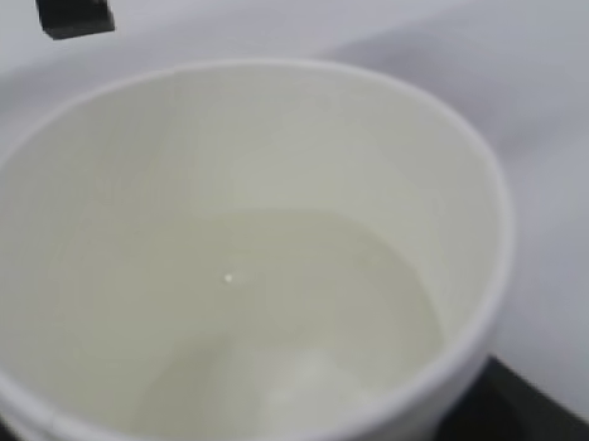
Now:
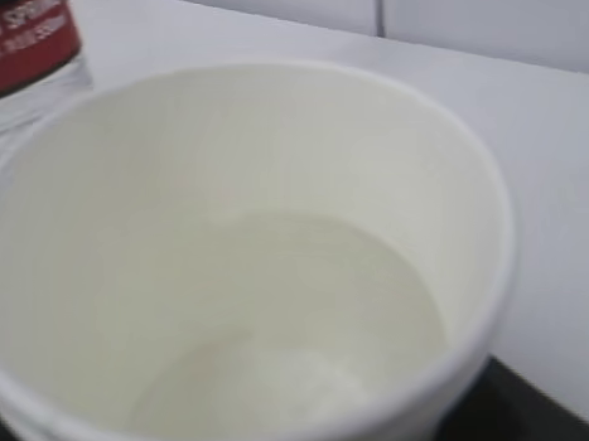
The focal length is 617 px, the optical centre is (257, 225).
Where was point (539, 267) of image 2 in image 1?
out of view
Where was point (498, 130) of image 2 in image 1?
out of view
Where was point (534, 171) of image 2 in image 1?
out of view
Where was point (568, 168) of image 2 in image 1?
out of view
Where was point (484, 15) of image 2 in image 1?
out of view
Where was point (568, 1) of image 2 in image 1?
out of view
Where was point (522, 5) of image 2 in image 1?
out of view
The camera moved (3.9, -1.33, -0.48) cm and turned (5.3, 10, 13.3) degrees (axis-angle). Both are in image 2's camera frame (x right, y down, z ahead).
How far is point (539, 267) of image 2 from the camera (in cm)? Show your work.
Match in image 1: out of view, so can't triangulate
Depth: about 23.5 cm
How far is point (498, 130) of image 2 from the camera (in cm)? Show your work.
Match in image 1: out of view, so can't triangulate
Depth: about 31.4 cm
